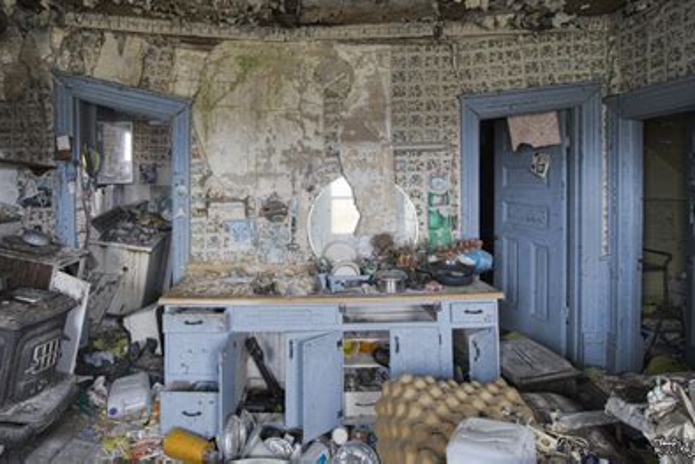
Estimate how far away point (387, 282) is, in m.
2.980
